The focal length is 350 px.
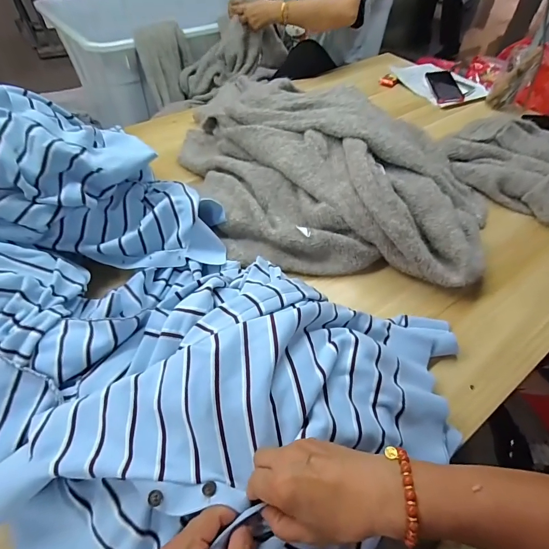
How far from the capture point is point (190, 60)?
1.275 metres

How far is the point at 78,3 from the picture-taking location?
1.424m

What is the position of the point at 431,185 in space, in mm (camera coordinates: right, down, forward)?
(285, -161, 633)

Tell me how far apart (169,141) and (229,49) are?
0.438m

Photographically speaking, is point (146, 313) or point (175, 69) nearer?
point (146, 313)

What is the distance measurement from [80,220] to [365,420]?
0.508 meters

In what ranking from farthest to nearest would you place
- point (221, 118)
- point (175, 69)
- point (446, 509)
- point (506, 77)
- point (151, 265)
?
1. point (175, 69)
2. point (506, 77)
3. point (221, 118)
4. point (151, 265)
5. point (446, 509)

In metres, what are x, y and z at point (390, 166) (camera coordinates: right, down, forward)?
(0.221, -0.204, 0.662)

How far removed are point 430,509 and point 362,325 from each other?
261 millimetres

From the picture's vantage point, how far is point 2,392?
0.415 meters

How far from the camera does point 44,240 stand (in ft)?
1.743

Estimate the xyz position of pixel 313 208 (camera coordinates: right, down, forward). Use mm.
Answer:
(68, -114, 607)

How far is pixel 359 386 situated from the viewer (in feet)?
1.345

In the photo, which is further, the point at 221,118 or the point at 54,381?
the point at 221,118

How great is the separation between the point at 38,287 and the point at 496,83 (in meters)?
1.227

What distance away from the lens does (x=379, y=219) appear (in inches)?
22.57

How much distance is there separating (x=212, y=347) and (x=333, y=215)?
328 millimetres

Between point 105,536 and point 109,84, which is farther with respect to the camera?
point 109,84

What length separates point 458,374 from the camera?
49.8cm

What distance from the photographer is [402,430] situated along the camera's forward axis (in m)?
0.407

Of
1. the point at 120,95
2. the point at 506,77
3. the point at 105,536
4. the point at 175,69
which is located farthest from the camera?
the point at 120,95

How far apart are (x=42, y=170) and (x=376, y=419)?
0.550m

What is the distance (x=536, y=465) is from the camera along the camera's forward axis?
105.2 centimetres
